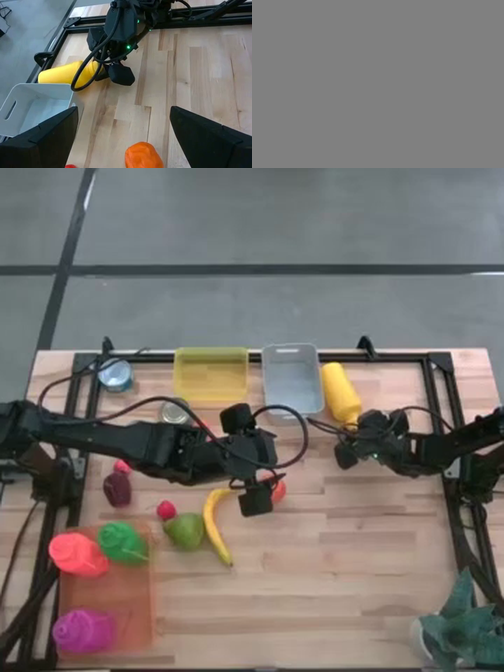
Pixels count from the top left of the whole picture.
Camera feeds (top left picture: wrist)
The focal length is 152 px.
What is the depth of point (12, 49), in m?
2.334
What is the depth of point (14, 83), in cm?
191.9
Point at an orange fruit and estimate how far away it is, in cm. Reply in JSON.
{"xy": [143, 155], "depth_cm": 26.3}
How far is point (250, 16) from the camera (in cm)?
41.2
